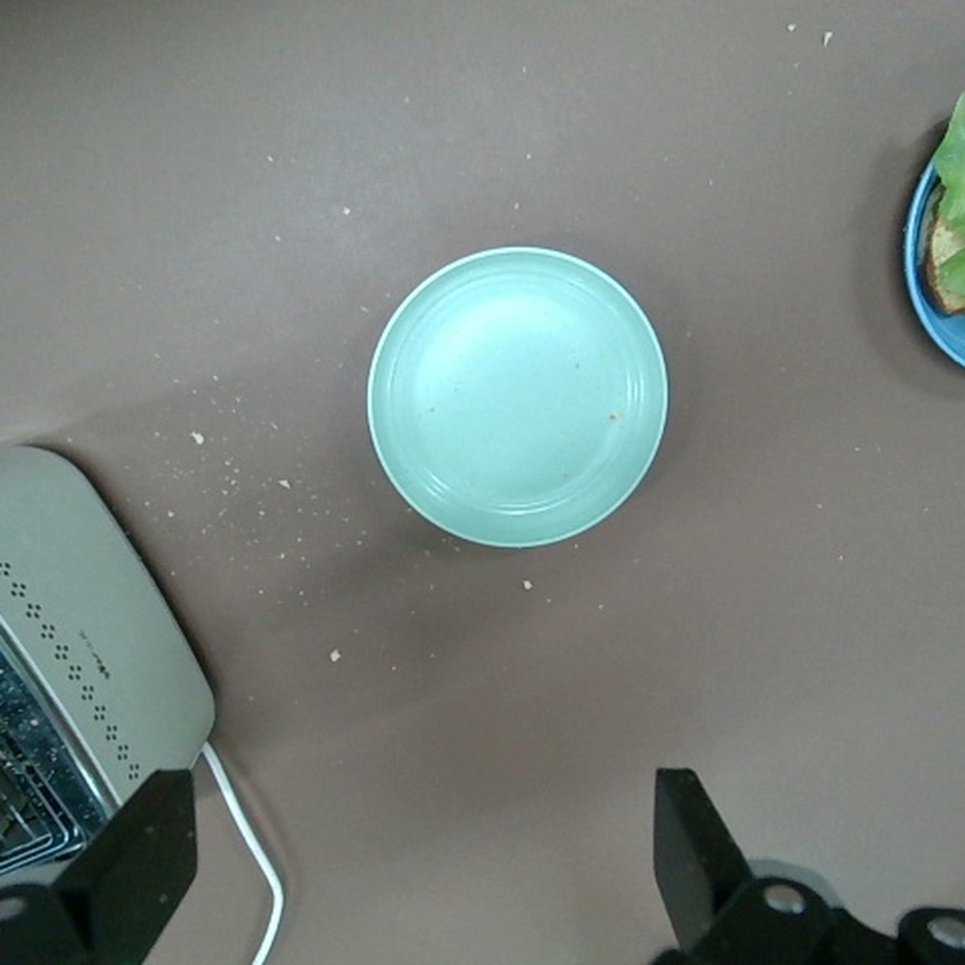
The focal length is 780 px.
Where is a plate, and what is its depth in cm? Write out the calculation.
Pixel: (517, 382)
Endpoints: (368, 397), (666, 397)
Span in the image = 666 − 368 = 298 px
Actual span ≈ 19.8 cm
Distance = focal length × actual span / span in the image = 780 × 19.8 / 298 = 51.8 cm
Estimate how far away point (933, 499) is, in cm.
57.0
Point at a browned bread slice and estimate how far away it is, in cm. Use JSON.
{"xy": [941, 242], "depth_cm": 49.5}
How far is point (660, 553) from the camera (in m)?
0.57
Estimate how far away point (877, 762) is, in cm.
62.4
